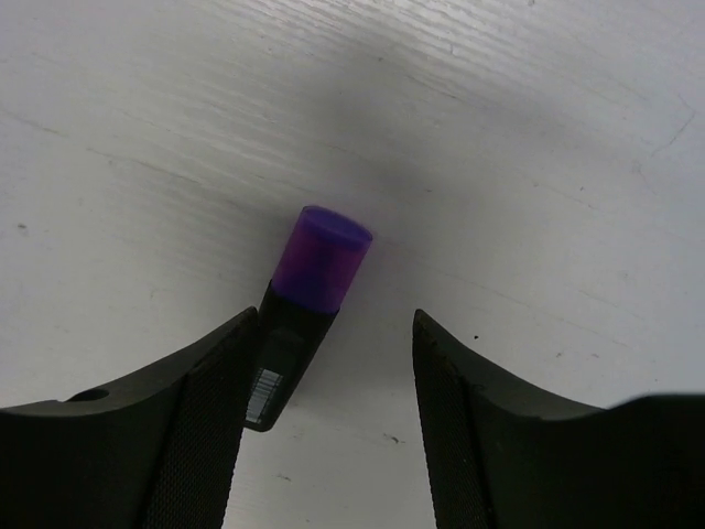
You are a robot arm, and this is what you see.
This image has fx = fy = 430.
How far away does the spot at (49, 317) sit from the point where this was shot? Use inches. 7.1 in
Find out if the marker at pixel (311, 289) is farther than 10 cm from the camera yes
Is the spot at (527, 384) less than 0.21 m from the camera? yes
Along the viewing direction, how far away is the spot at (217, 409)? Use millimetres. 104 mm
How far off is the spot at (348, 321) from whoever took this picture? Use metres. 0.176 m
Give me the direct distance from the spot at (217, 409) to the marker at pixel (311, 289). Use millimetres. 58 mm
